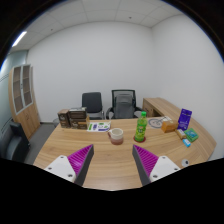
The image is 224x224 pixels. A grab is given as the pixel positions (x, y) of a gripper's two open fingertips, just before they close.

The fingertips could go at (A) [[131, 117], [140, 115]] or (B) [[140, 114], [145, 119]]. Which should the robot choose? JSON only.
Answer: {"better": "B", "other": "misses"}

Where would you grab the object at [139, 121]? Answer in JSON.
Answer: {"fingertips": [[137, 117], [146, 116]]}

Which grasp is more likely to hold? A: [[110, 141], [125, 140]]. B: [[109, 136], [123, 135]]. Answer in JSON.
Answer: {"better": "B", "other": "slips"}

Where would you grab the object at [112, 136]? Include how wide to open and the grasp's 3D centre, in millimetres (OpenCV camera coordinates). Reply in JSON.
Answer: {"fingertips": [[109, 135], [123, 135]], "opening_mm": 90, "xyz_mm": [25, 152, 535]}

